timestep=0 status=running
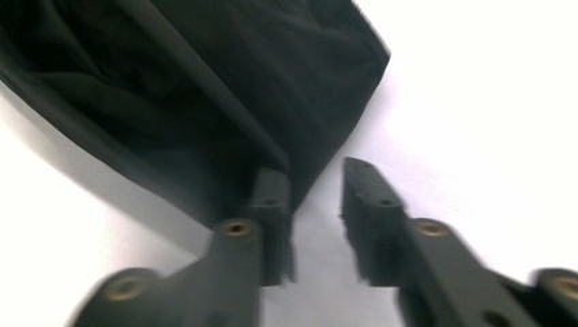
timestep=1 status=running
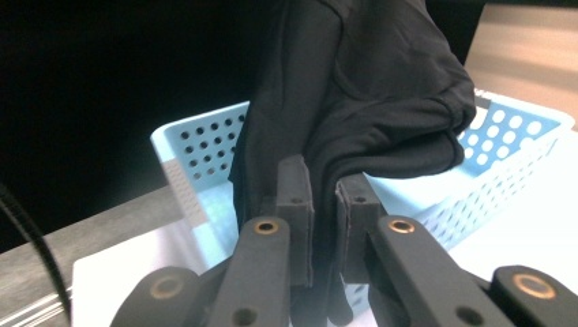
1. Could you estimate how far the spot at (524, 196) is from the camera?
around 11.1 inches
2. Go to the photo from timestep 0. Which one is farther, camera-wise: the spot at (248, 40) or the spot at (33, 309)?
the spot at (248, 40)
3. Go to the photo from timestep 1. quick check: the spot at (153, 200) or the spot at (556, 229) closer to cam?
the spot at (556, 229)
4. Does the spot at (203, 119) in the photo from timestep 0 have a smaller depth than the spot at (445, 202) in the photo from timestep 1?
yes
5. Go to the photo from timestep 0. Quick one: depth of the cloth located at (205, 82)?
around 5.8 inches
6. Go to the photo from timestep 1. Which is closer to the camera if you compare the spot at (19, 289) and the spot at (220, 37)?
the spot at (220, 37)
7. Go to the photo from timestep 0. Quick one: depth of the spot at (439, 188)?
around 5.6 inches
